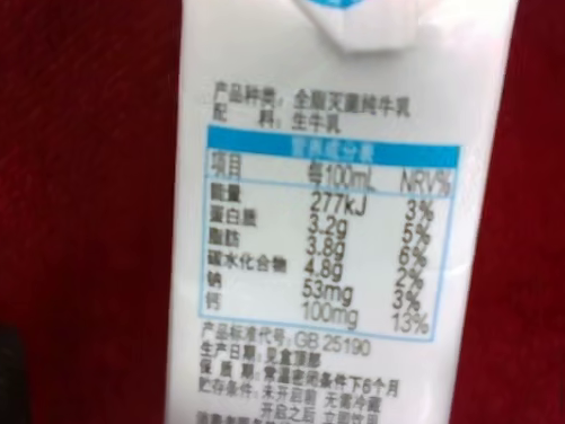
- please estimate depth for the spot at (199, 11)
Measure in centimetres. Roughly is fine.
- about 8 centimetres
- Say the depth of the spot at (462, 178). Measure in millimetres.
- about 89 millimetres
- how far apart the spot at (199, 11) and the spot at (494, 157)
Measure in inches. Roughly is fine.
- about 3 inches
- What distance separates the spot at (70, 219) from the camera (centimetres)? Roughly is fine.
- about 15 centimetres
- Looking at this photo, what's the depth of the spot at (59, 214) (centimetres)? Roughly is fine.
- about 15 centimetres
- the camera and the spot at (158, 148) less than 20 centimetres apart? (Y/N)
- Y
